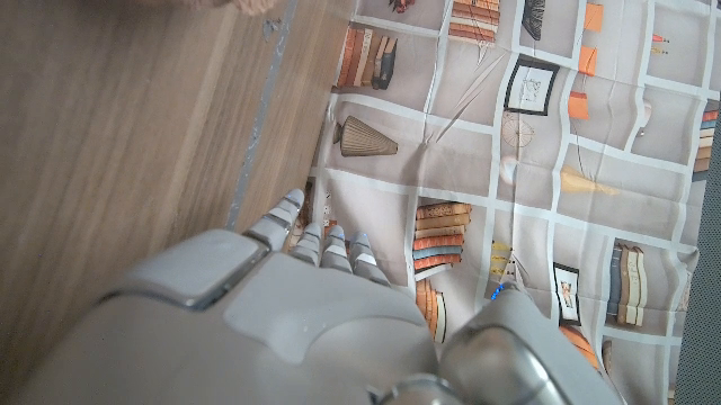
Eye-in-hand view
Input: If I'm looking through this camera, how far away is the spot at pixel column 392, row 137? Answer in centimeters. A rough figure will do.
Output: It's roughly 52 cm from the lens.
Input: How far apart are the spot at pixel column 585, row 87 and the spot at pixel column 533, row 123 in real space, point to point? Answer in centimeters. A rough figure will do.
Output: About 14 cm apart.
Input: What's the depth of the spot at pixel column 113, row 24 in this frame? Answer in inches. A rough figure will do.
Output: Close to 4 in.
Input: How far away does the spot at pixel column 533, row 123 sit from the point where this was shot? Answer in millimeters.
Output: Around 534 mm.
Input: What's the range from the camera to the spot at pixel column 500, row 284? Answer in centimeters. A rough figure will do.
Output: Depth: 49 cm.
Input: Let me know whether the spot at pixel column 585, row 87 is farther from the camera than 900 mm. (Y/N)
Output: N
